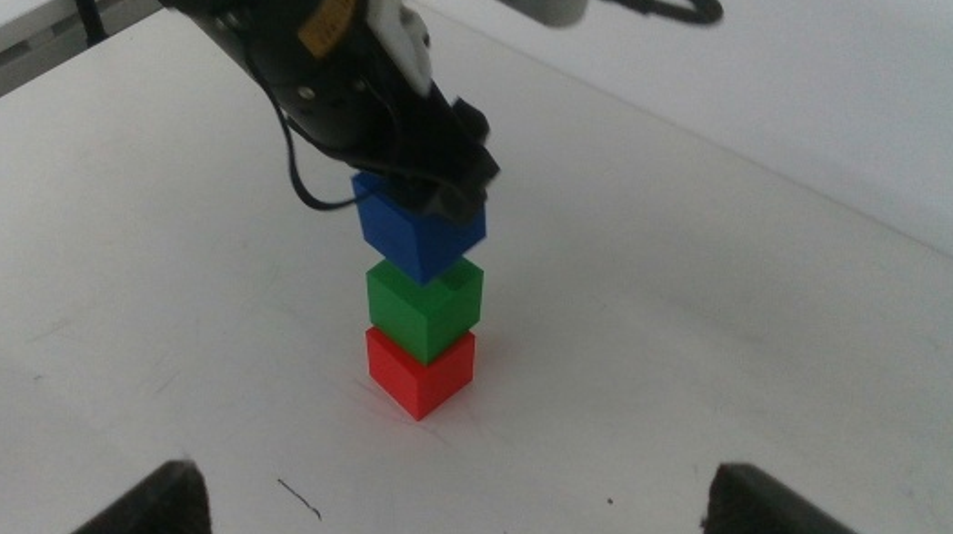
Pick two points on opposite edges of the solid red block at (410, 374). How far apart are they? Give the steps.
Real size ≈ 6.8 cm
Opposite edges: (369, 372), (471, 378)
Size in the image = √((471 − 369)² + (378 − 372)²) = 102 px
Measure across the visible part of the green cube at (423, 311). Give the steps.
Real size ≈ 6.7 cm
Opposite edges: (370, 313), (479, 310)
Size in the image = √((479 − 370)² + (313 − 310)²) = 109 px
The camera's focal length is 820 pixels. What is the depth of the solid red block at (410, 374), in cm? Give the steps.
Distance = focal length × real size / size in the image = 820 × 6.8 / 102 = 54.7 cm
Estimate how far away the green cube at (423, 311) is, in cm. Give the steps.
Distance = focal length × real size / size in the image = 820 × 6.7 / 109 = 50.4 cm
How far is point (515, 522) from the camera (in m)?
0.492
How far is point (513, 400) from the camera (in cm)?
54.6
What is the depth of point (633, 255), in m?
0.634
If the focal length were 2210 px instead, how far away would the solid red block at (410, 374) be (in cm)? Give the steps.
Distance = focal length × real size / size in the image = 2210 × 6.8 / 102 = 147.3 cm
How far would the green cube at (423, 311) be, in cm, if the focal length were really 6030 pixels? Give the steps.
Distance = focal length × real size / size in the image = 6030 × 6.7 / 109 = 370.7 cm
